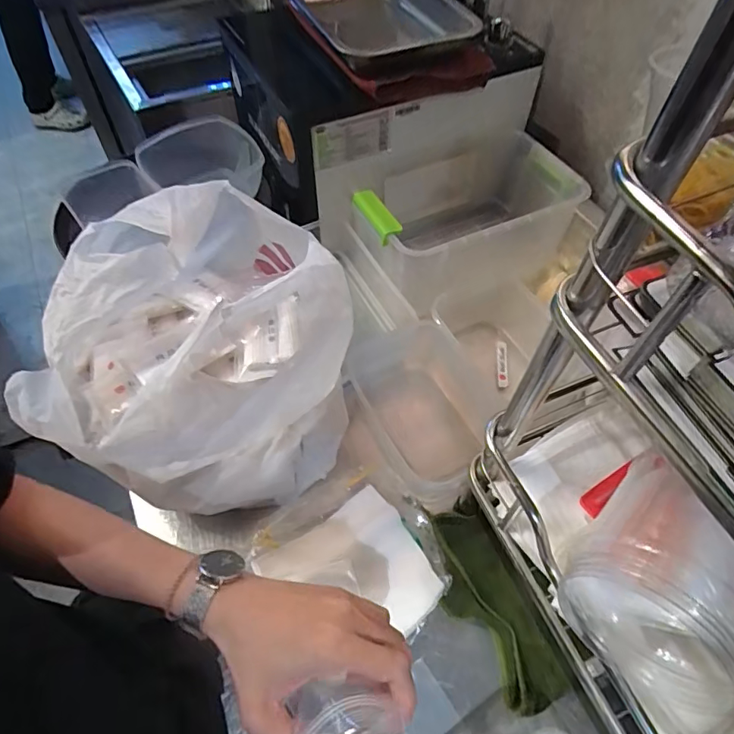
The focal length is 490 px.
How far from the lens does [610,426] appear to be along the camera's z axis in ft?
1.63

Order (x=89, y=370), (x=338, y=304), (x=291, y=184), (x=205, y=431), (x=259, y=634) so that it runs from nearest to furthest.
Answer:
(x=259, y=634) → (x=205, y=431) → (x=338, y=304) → (x=89, y=370) → (x=291, y=184)

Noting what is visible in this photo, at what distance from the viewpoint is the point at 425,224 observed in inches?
33.92

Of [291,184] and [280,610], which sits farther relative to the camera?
[291,184]

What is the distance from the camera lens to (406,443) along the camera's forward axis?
2.081 ft

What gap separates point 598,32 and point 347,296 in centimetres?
70.2

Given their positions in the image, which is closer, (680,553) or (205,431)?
(680,553)

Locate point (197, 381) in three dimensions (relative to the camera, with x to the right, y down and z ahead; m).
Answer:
(-0.121, 0.011, 0.349)

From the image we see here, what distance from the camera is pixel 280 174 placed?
84.0 centimetres

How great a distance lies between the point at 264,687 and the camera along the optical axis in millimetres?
290

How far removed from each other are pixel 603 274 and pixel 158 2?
1.77m

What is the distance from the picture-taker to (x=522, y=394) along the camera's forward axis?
1.201ft

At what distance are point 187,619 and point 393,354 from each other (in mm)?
420

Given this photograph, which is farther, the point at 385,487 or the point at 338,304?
the point at 385,487

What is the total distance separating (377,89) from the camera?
67.9 cm

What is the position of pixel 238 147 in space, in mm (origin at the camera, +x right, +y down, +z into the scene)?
(-232, -396, 879)

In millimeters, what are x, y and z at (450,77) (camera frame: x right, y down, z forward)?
(121, -422, 712)

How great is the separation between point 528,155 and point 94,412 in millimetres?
732

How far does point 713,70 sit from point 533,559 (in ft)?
1.25

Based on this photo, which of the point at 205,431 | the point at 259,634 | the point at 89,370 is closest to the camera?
the point at 259,634

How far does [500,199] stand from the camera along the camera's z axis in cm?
86.9

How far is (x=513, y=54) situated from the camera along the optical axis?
76.5 cm

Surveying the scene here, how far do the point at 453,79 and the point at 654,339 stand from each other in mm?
640
